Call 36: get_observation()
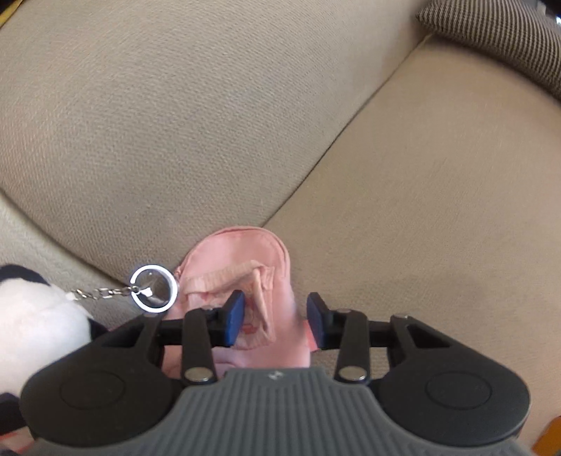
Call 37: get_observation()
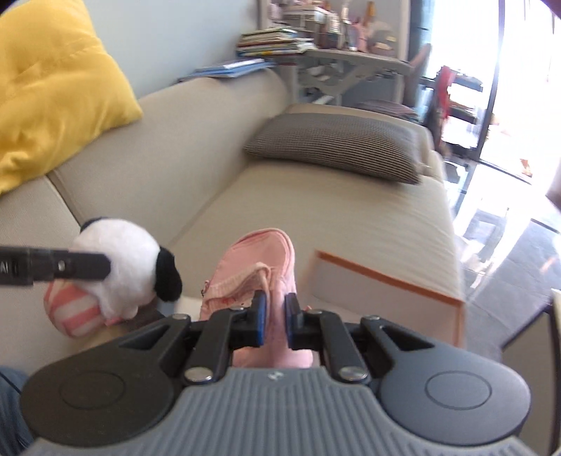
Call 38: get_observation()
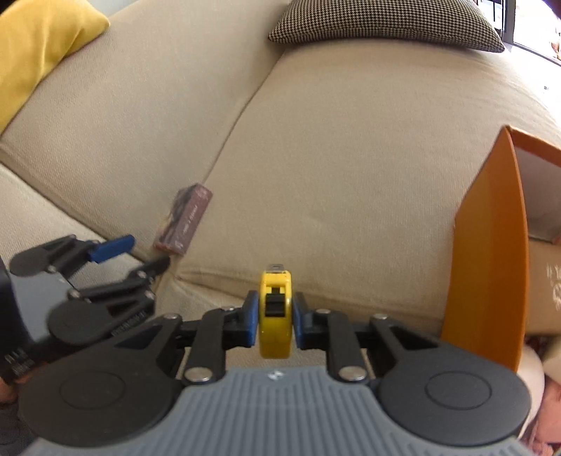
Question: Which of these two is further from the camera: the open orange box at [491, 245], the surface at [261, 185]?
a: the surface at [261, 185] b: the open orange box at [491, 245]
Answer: a

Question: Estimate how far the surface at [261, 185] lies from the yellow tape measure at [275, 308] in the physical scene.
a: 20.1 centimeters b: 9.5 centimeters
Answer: a

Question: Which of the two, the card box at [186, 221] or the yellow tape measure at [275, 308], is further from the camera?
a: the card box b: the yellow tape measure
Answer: a

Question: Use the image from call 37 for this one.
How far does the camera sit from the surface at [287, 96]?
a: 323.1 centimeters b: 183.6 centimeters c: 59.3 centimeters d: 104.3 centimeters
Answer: d

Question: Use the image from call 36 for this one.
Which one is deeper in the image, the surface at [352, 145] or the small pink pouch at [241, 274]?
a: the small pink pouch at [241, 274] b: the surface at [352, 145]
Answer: b

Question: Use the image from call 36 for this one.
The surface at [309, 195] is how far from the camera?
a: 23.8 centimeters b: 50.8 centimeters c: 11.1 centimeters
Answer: a

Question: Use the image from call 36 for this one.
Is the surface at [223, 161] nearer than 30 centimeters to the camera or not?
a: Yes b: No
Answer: a

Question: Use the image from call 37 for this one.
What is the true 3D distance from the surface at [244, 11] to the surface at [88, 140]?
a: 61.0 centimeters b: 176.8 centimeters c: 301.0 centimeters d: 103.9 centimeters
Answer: d

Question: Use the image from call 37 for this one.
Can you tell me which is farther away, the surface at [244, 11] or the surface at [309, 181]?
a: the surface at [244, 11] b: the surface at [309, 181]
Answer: a

